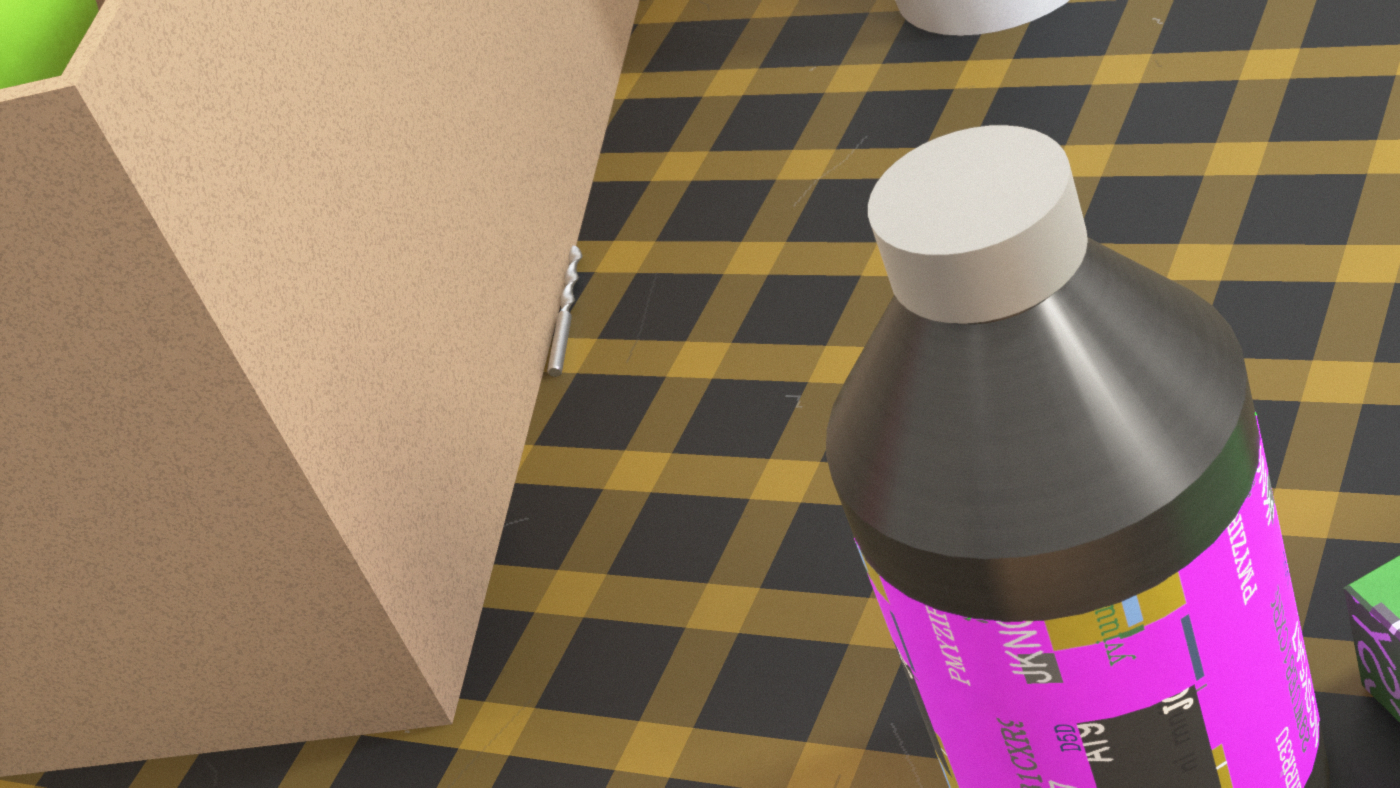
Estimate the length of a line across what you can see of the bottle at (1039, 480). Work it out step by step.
Real span ≈ 6.4 cm
Edge pixels: (848, 520), (1259, 435)
Apparent span = √((1259 − 848)² + (520 − 435)²) = 420 px
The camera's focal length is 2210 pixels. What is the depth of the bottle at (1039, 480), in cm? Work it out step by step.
Distance = focal length × real span / apparent span = 2210 × 6.4 / 420 = 33.7 cm
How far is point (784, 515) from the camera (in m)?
0.493
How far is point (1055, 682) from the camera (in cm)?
34.1
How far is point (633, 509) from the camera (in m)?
0.511
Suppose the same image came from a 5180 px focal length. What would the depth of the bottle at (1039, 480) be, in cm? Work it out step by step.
Distance = focal length × real span / apparent span = 5180 × 6.4 / 420 = 78.9 cm
